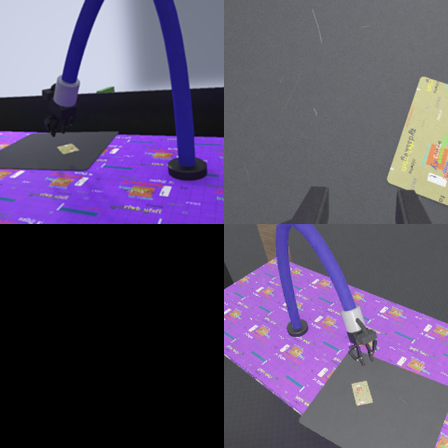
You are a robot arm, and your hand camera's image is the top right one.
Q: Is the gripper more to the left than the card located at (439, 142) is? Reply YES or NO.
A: YES
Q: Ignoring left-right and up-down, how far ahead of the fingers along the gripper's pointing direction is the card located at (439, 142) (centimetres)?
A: about 8.5 cm
